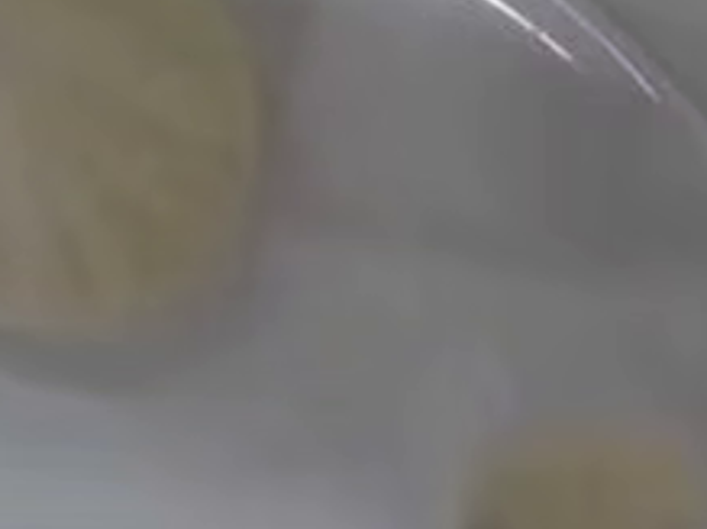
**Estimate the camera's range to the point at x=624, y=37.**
About 238 millimeters

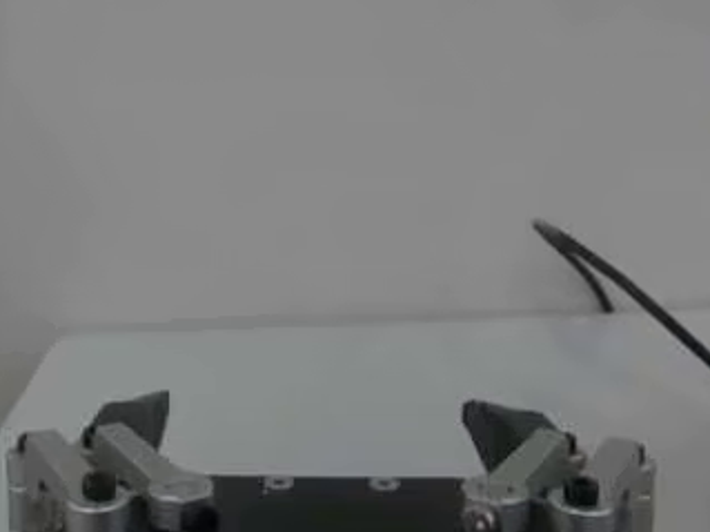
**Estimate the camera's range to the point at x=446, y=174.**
About 558 millimeters

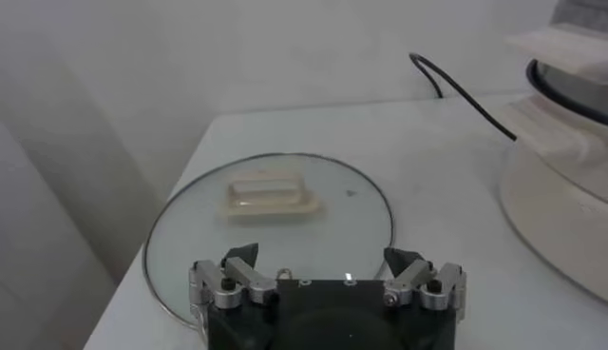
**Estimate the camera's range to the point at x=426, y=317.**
About 139 millimeters

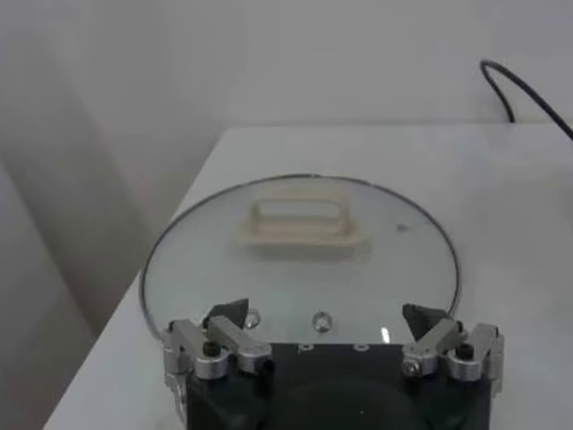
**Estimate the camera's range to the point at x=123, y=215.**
About 759 millimeters

